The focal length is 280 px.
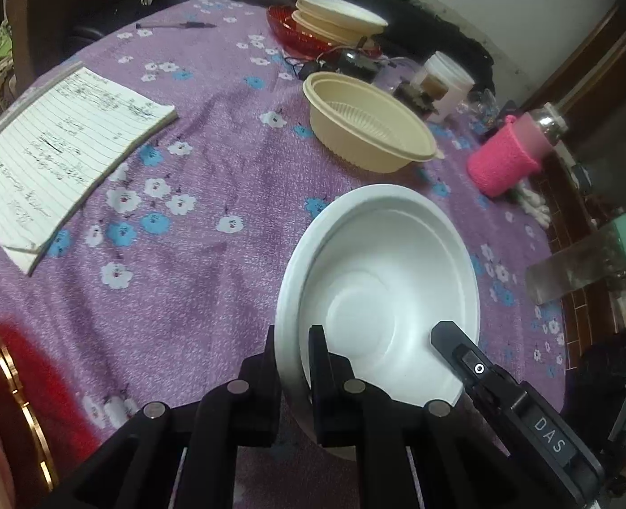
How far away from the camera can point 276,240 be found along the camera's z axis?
0.624 feet

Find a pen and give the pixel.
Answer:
(177, 25)

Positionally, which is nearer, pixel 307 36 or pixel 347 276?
pixel 347 276

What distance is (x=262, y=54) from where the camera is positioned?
0.299 metres

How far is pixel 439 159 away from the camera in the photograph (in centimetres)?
33.5

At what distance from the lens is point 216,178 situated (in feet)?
0.631

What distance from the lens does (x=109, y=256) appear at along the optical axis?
139mm

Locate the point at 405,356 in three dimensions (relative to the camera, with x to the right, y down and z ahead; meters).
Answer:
(0.056, 0.060, 0.150)

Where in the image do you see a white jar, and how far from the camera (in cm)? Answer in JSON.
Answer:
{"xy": [448, 80], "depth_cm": 31.2}

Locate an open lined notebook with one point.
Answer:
(61, 155)

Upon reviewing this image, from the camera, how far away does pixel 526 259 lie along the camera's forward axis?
34.3 cm

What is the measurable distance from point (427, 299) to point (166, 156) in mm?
213

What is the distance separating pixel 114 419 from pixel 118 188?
153mm

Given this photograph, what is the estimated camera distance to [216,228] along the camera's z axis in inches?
6.98

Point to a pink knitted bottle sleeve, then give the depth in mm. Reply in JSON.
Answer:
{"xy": [507, 159], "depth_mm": 300}

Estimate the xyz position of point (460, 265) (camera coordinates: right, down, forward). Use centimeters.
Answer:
(8.7, 0.6, 14.6)

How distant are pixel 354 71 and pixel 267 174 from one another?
19.5 cm

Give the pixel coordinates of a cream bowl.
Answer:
(370, 130)

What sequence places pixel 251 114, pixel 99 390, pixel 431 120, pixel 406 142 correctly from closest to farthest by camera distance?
pixel 99 390
pixel 251 114
pixel 406 142
pixel 431 120

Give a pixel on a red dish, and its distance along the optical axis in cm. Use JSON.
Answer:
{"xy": [293, 32], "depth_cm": 28.9}

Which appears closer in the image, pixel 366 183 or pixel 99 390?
pixel 99 390

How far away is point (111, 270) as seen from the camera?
0.136 m

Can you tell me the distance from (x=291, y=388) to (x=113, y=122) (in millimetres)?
245
